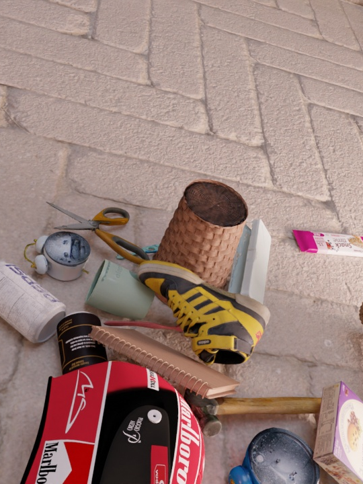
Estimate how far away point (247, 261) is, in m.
1.18
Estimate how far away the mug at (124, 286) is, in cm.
109.3
